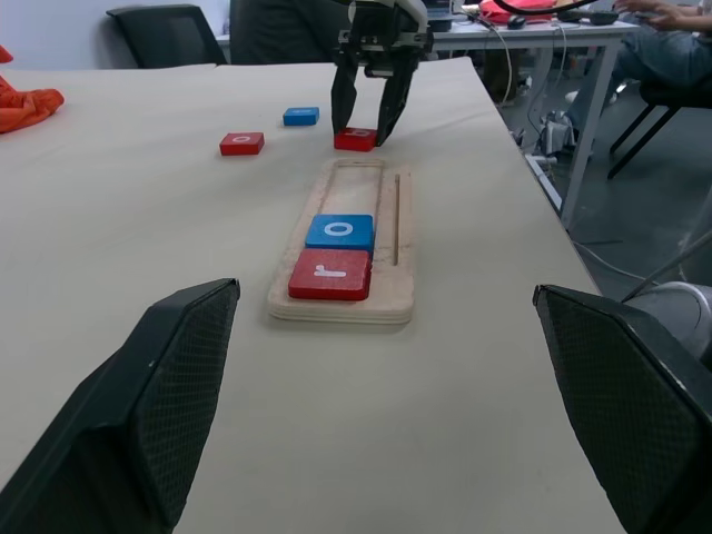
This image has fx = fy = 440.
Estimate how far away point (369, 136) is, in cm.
34.9
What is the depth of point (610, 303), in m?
0.081
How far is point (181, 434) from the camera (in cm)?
6.9
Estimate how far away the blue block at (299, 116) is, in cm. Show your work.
Real span ≈ 3.3 cm
Endpoints: (283, 116), (318, 116)
Span in the image = 318 - 283 = 35 px
Distance = focal length * real span / span in the image = 440 * 3.3 / 35 = 41.5 cm
